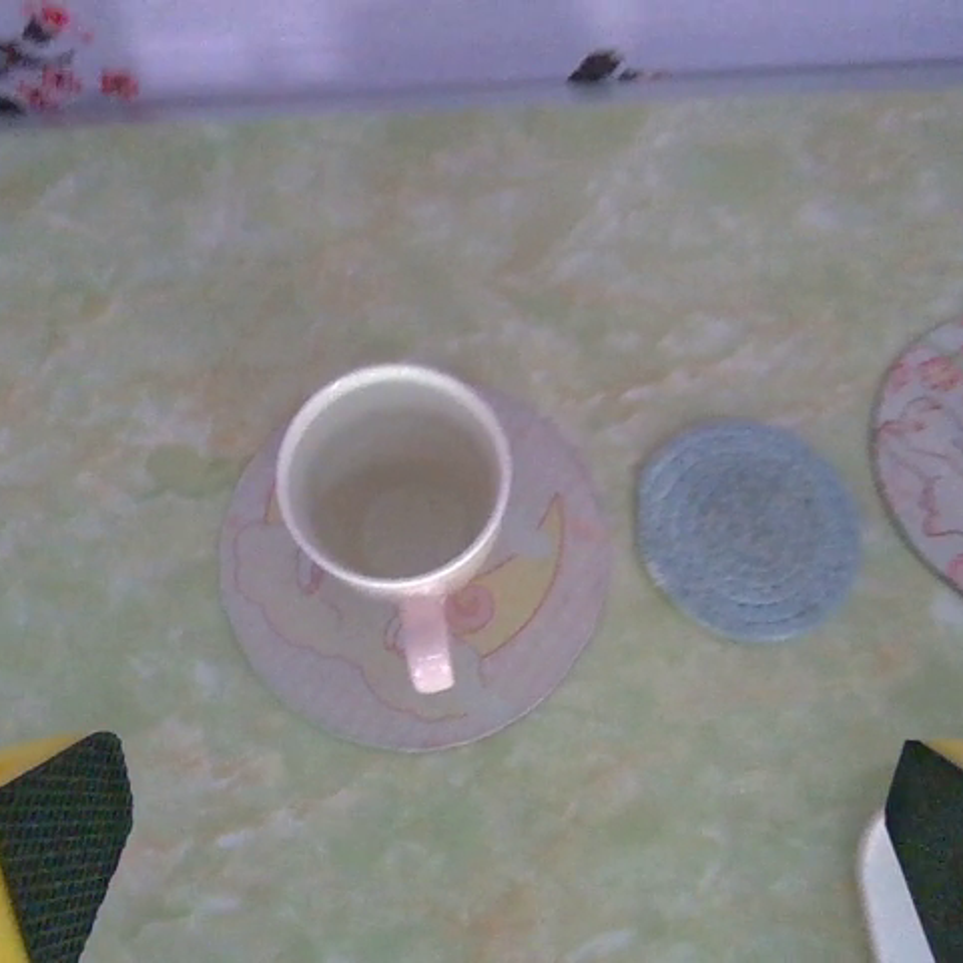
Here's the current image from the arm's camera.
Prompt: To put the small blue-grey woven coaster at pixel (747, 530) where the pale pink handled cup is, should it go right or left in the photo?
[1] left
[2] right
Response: [1]

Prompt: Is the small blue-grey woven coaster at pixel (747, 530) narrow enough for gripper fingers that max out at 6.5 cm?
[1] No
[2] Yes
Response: [1]

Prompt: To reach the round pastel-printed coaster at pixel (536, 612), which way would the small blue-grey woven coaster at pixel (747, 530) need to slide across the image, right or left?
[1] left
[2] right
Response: [1]

